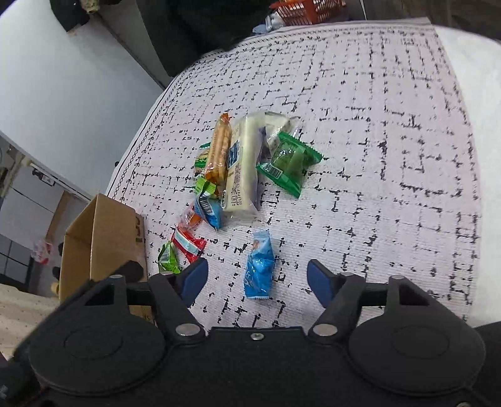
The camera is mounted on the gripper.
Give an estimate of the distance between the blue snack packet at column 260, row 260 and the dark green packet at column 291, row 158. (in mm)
104 mm.

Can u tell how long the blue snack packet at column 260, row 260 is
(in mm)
66 mm.

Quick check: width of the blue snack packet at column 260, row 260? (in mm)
25 mm.

